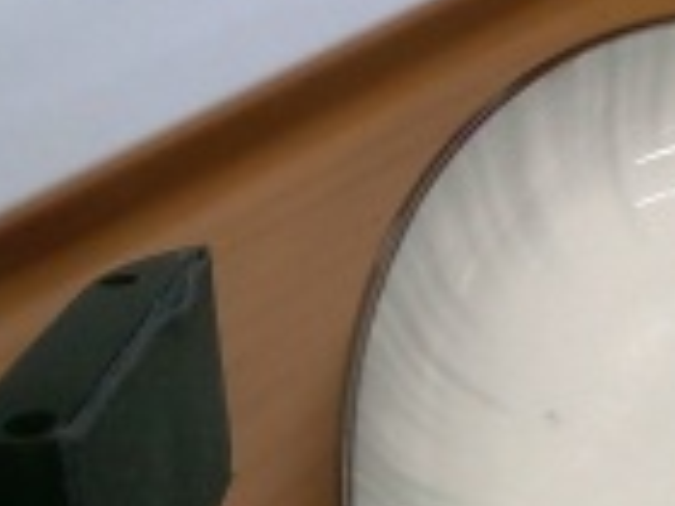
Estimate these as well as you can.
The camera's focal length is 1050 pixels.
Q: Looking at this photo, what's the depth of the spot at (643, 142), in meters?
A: 0.182 meters.
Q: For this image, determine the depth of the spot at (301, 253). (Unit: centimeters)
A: 17.8 centimeters.
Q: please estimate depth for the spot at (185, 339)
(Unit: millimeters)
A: 100 millimeters.
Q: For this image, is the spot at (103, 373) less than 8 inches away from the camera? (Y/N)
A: Y.
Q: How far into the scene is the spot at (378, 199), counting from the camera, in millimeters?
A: 186 millimeters.
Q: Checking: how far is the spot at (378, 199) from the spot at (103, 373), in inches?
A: 4.2 inches.
